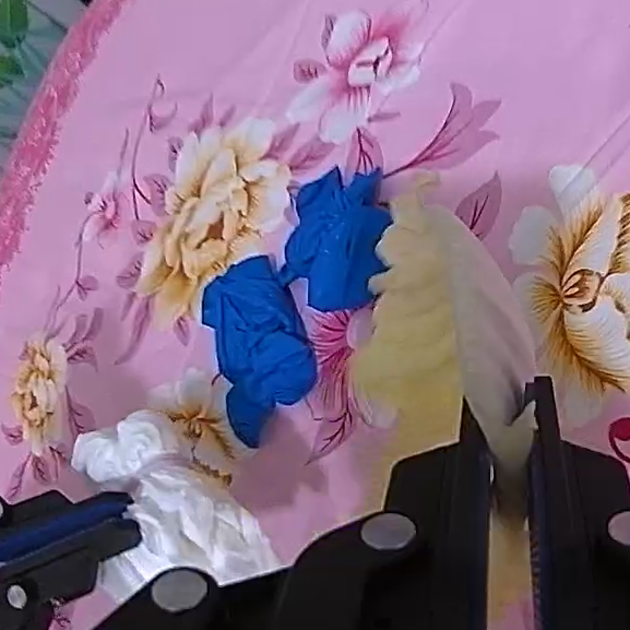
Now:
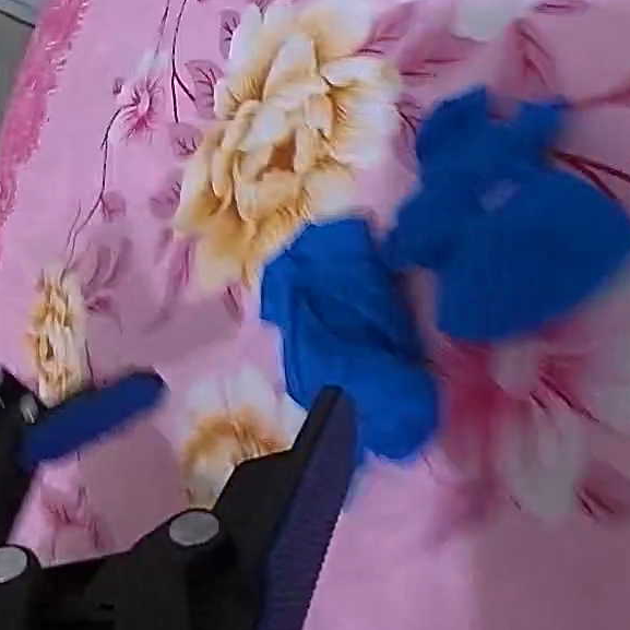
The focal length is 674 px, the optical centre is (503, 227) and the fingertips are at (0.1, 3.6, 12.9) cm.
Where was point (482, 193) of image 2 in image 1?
[332, 226]
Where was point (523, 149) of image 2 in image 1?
[358, 201]
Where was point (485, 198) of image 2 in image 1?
[334, 228]
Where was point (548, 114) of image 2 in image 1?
[373, 180]
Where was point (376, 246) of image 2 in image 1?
[273, 270]
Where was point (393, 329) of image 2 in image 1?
[288, 319]
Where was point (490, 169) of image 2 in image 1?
[339, 215]
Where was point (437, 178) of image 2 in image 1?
[309, 223]
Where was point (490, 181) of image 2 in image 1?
[337, 219]
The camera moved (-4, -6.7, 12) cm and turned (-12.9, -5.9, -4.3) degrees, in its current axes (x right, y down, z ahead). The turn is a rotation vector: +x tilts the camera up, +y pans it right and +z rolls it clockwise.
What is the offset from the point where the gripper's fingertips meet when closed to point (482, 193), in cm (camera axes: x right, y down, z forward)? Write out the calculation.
In image 1: (332, 226)
Lens distortion: small
With the camera's turn undone = (332, 226) rotated by (12.9, 5.9, 4.3) degrees = (407, 63)
Disparity in y = 63 - 193 = -130 px
Pixels from centre = 63 - 227 = -164 px
Depth = (focal length · move down - pixels from centre · move ahead) / disparity = (674 · (-6.7) - (-164) · 12) / (-130) = (-4515.8 - (-1968)) / (-130) = -2547.8 / (-130) = 19.6 cm
Right of the camera = (x - centre x) · depth / focal length = (482 - 503) · 19.6 / 674 = -0.6 cm
Down from the camera = (y - centre y) · depth / focal length = (193 - 227) · 19.6 / 674 = -1.0 cm
Offset = (right, down, depth) - fingertips = (-0.6, -1.0, 19.6) - (0.1, 3.6, 12.9) = (-0.7, -4.6, 6.7) cm
If I closed now, would that point be between the fingertips? no
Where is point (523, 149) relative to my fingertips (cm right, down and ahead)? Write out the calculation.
In image 1: (358, 201)
Lens distortion: small
With the camera's turn undone = (358, 201) rotated by (12.9, 5.9, 4.3) degrees = (434, 38)
Disparity in y = 38 - 149 = -111 px
Pixels from centre = 38 - 227 = -189 px
Depth = (focal length · move down - pixels from centre · move ahead) / disparity = (674 · (-6.7) - (-189) · 12) / (-111) = (-4515.8 - (-2268)) / (-111) = -2247.8 / (-111) = 20.3 cm
Right of the camera = (x - centre x) · depth / focal length = (523 - 503) · 20.3 / 674 = 0.6 cm
Down from the camera = (y - centre y) · depth / focal length = (149 - 227) · 20.3 / 674 = -2.3 cm
Offset = (right, down, depth) - fingertips = (0.6, -2.3, 20.3) - (0.1, 3.6, 12.9) = (0.5, -5.9, 7.4) cm
If I closed now, would that point be between the fingertips? no
